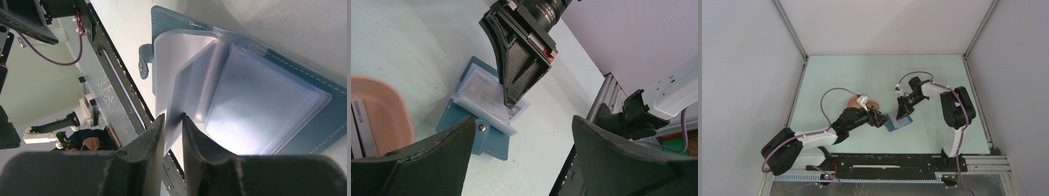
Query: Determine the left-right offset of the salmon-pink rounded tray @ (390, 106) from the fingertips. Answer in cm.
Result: It comes to 15.3 centimeters to the left.
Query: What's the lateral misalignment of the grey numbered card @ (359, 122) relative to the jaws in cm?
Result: Probably 17.5 centimeters to the left.
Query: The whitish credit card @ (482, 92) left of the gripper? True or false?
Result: true
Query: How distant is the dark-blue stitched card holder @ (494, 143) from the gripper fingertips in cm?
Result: Approximately 12.5 centimeters.
